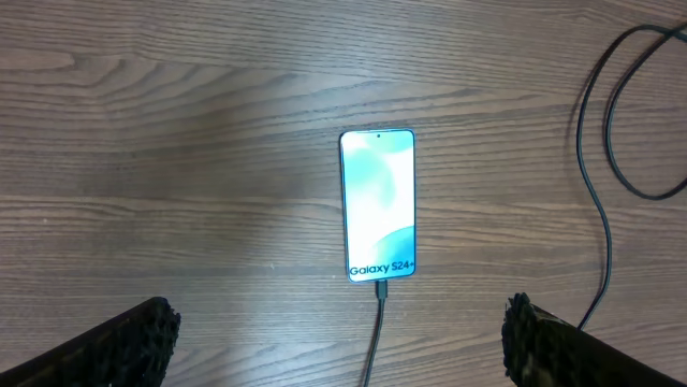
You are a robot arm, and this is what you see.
Query: The phone at (378, 204) — how wide is it in reality? (Unit: meters)
Result: 0.074
Query: What's the camera depth reading for the charger at (377, 323)? (Unit: meters)
Result: 0.395
Query: How far is it from the charger at (377, 323) over to the phone at (378, 204)? (Unit: meters)
Result: 0.140
Query: Looking at this picture, how long is the phone at (378, 204)? (Unit: meters)
Result: 0.156
Query: Checking: how far is the phone at (378, 204) from my camera right now? (Unit: meters)
Result: 0.357
